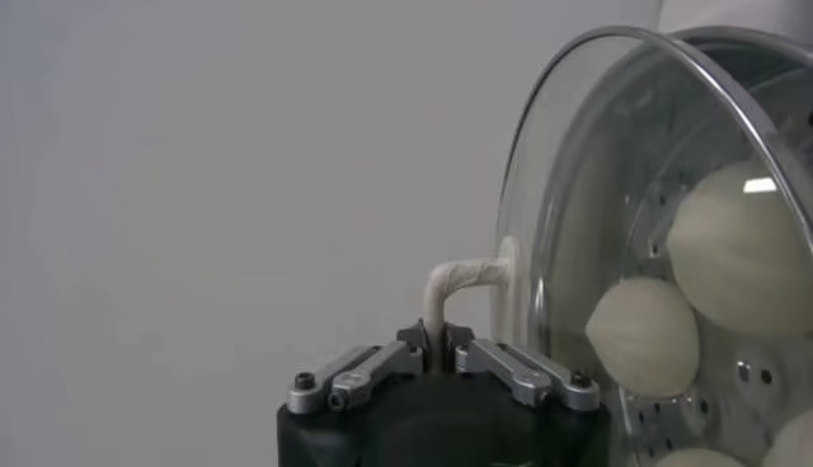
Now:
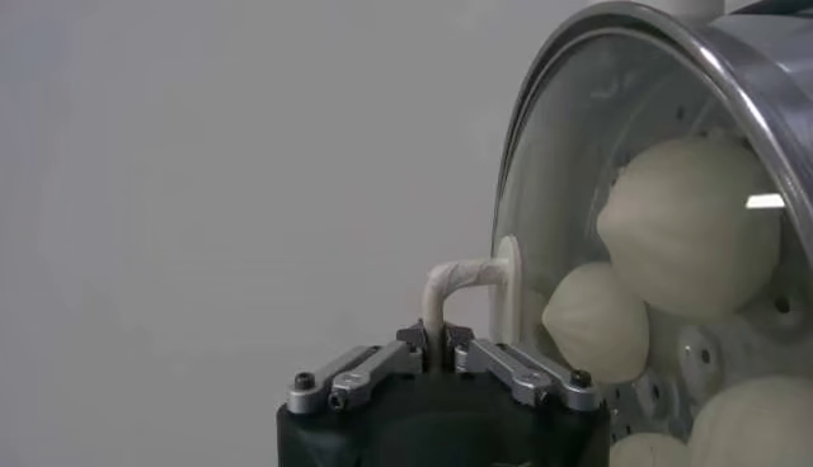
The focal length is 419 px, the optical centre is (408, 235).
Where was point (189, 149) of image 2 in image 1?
[221, 143]
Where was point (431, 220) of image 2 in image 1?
[457, 224]
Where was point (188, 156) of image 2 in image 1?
[219, 150]
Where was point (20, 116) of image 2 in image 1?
[56, 103]
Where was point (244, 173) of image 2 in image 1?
[274, 169]
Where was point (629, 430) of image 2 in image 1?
[670, 445]
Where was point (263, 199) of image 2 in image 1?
[292, 196]
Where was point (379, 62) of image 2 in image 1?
[413, 65]
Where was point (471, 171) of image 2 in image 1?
[500, 178]
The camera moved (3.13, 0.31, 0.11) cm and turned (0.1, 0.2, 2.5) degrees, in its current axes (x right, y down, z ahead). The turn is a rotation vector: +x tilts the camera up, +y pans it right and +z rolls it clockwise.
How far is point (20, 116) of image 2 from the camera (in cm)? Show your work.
In image 1: (56, 103)
Lens distortion: small
Corrected for the turn = (56, 103) rotated by (-0.1, -0.2, -2.5) degrees = (48, 119)
Disparity in x = 48 - 20 = 28 px
Pixels from centre = 48 - 408 = -360 px
Depth = (focal length * move right - pixels from centre * move ahead) / disparity = (419 * 3.13 - (-360) * 0.11) / 28 = (1311.47 - (-39.6)) / 28 = 1351.07 / 28 = 48.3 cm
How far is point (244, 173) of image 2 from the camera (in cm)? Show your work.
In image 1: (274, 169)
Lens distortion: small
Corrected for the turn = (274, 169) rotated by (-0.1, -0.2, -2.5) degrees = (270, 176)
Disparity in x = 270 - 244 = 26 px
Pixels from centre = 270 - 408 = -138 px
Depth = (focal length * move right - pixels from centre * move ahead) / disparity = (419 * 3.13 - (-138) * 0.11) / 26 = (1311.47 - (-15.18)) / 26 = 1326.65 / 26 = 51.0 cm
